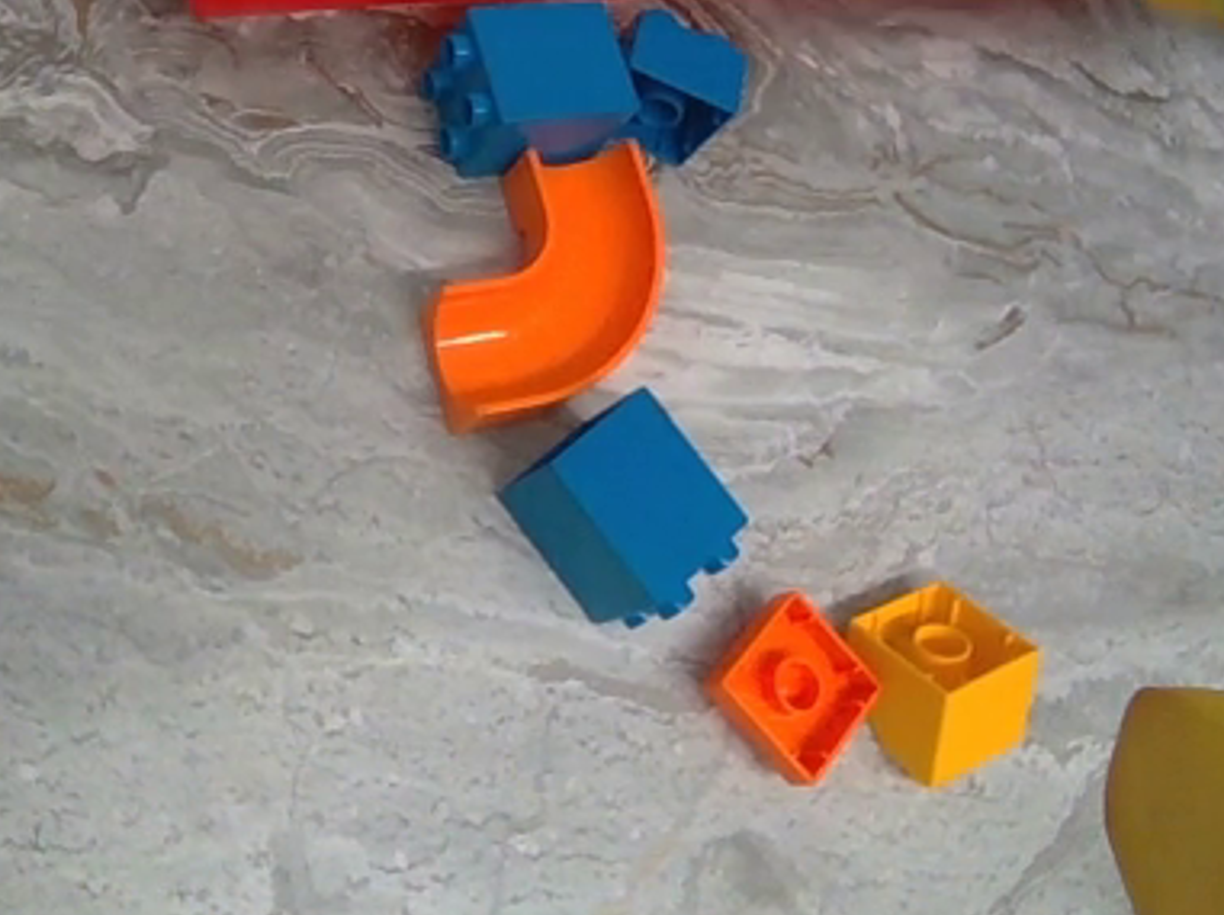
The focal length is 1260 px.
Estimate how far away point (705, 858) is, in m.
0.28
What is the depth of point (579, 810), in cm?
27.6
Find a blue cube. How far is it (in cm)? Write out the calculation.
Location: (631, 502)
Edge pixels: (569, 440), (693, 599)
Apparent span = √((693 - 569)² + (599 - 440)²) = 202 px
Real span ≈ 4.3 cm
Depth = focal length × real span / apparent span = 1260 × 4.3 / 202 = 26.8 cm
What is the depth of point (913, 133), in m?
0.38
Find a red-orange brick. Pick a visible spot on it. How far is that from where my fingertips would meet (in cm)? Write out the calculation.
Where the fingertips would meet: pixel (473, 768), depth ≈ 9.3 cm
Red-orange brick: pixel (801, 679), depth ≈ 29.6 cm
Ahead = object depth - fingertip depth = 29.6 - 9.3 = 20.3 cm
Right of the fingertips ≈ 8.0 cm
Down from the fingertips ≈ 5.6 cm
Straight-line distance = √(ahead² + right² + down²) = √(20.3² + 8.0² + 5.6²) = 22.5 cm
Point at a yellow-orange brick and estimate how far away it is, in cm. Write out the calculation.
Location: (946, 679)
Edge pixels: (870, 715), (1022, 639)
Apparent span = √((1022 - 870)² + (715 - 639)²) = 170 px
Real span ≈ 4.0 cm
Depth = focal length × real span / apparent span = 1260 × 4.0 / 170 = 29.6 cm
